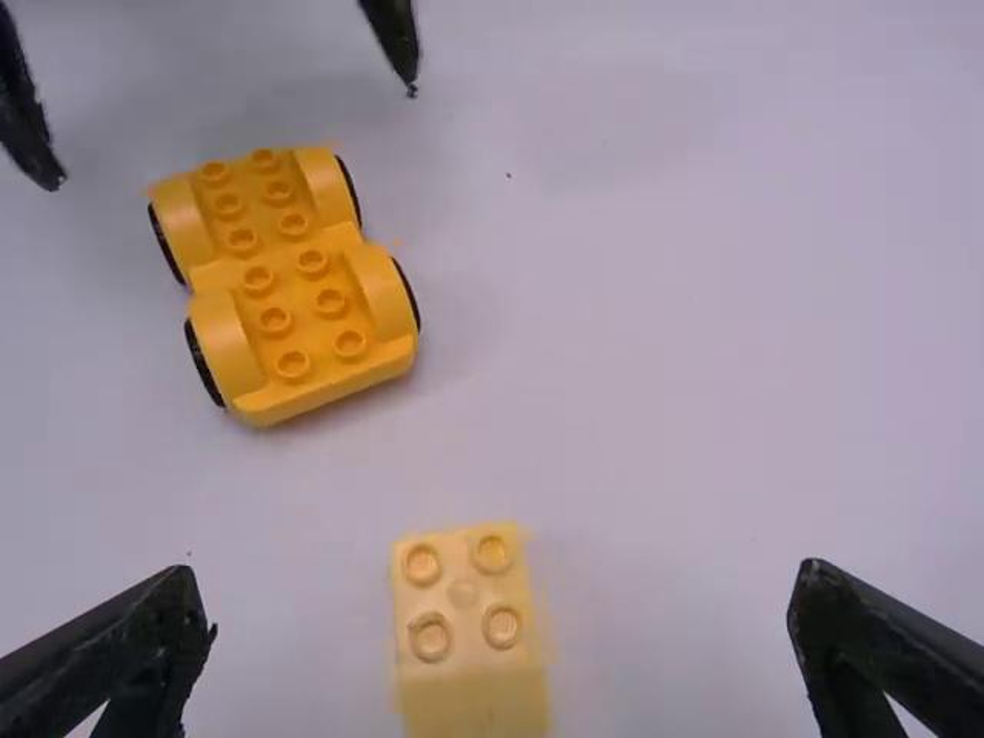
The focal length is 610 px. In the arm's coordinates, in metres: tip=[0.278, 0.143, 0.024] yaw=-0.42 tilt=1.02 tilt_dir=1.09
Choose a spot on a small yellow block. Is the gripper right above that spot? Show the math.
Small yellow block: at (469, 648)
Where the gripper would land: (481, 637)
Error right in the image ≈ -0.003 m
Error up in the image ≈ -0.003 m
Image right, in the arm's axes = (cos(yaw), sin(yaw)) = (cos(-0.42), sin(-0.42)) = (0.913, -0.408)
Image up, in the arm's axes = (-sin(yaw), cos(yaw)) = (0.408, 0.913)
Move = error right × image right + error up × image up = -0.003 × (0.913, -0.408) + (-0.003) × (0.408, 0.913) = (-0.004, -0.002) m
Goal = tip + move = (0.278, 0.143) + (-0.004, -0.002) = (0.274, 0.141) m
Length of the move = √((-0.004)² + (-0.002)²) = 0.004 m
Lined up (within 0.02 m)? 0.004 < 0.02, so yes
